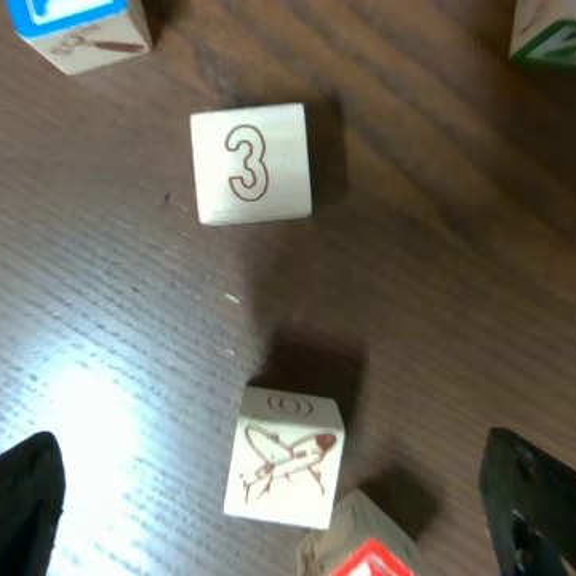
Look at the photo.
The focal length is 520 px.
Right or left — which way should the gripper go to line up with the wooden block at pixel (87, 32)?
left

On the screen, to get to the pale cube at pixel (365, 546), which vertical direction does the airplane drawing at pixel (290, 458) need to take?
down

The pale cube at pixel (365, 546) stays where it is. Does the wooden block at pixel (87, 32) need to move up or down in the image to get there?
down

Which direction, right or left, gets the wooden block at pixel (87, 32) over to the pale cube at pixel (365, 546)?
right

